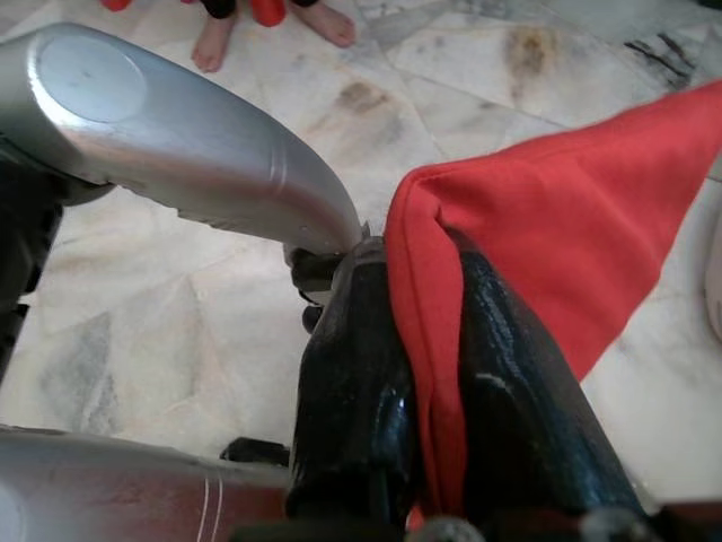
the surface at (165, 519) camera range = 25.2 centimetres
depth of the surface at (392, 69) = 102.5 centimetres
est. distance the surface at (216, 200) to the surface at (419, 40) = 90.1 centimetres
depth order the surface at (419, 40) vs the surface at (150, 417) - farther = the surface at (419, 40)
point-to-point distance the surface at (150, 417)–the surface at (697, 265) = 101.9 centimetres
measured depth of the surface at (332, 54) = 106.1 centimetres
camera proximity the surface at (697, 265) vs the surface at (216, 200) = the surface at (216, 200)
